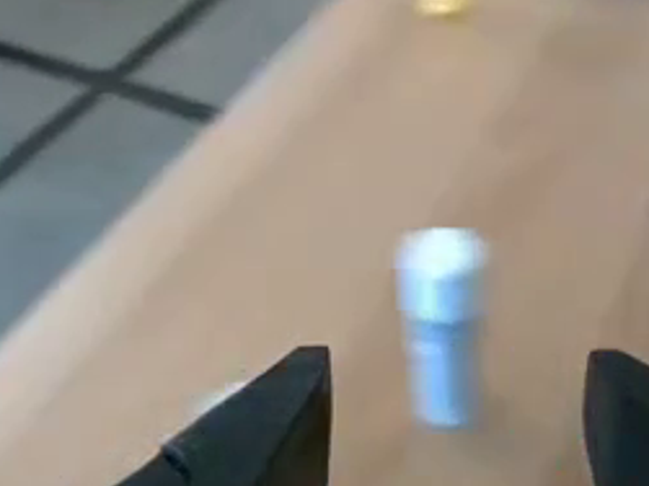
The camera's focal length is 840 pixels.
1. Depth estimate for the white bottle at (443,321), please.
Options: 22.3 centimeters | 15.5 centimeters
22.3 centimeters
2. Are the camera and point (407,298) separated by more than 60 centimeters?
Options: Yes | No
No
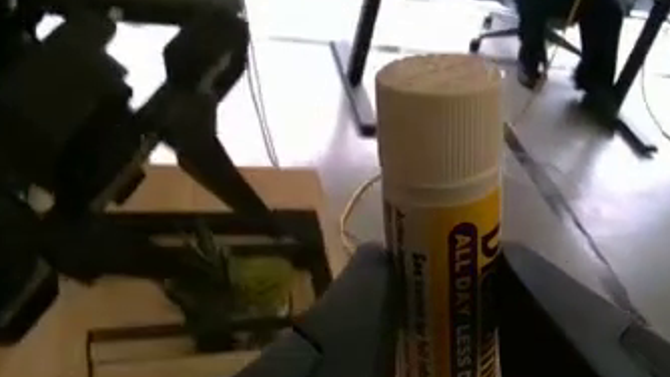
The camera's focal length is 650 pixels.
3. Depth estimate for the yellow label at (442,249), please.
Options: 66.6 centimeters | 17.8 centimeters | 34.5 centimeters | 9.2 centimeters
9.2 centimeters
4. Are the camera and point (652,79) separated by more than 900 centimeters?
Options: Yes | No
No
